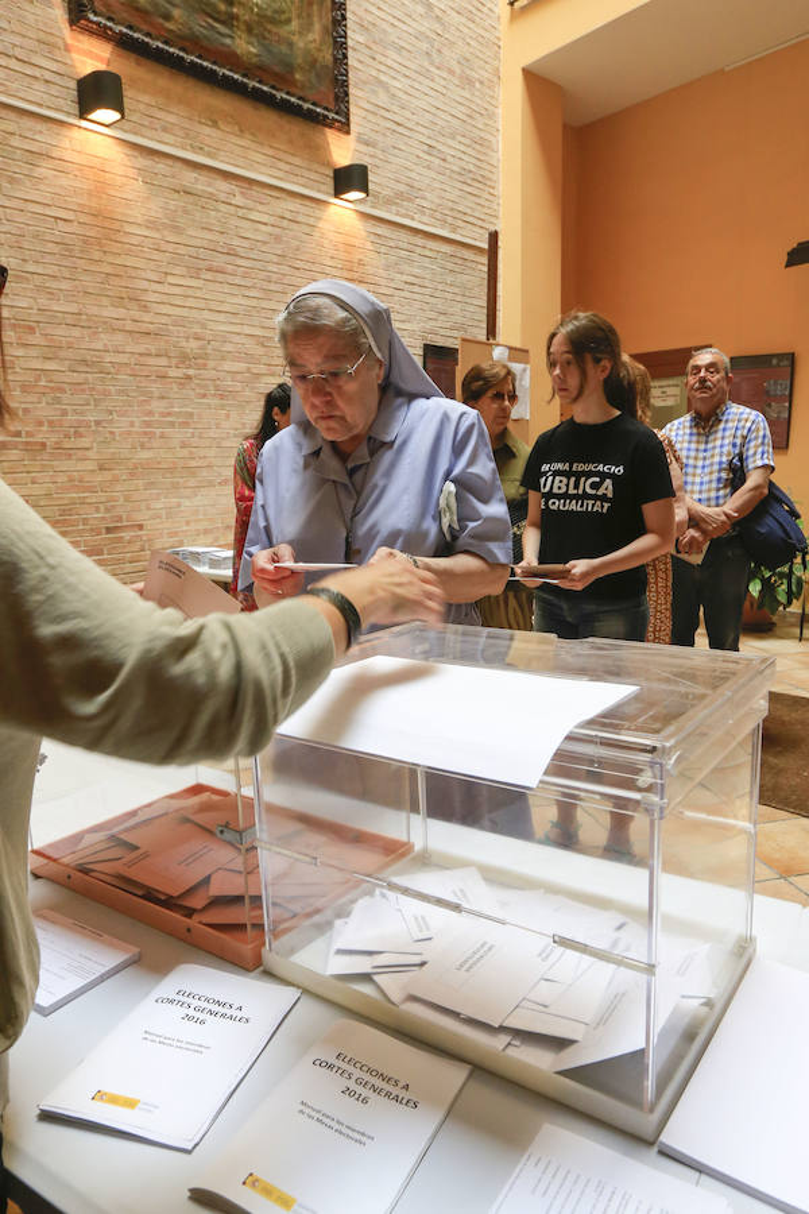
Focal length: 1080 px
the young woman with ponytail seen at (x=593, y=518) or the eyeglasses seen at (x=325, y=375) in front: eyeglasses
width across the young woman with ponytail seen at (x=593, y=518) (m): 0.36
the young woman with ponytail seen at (x=593, y=518) maximum length (m): 1.37
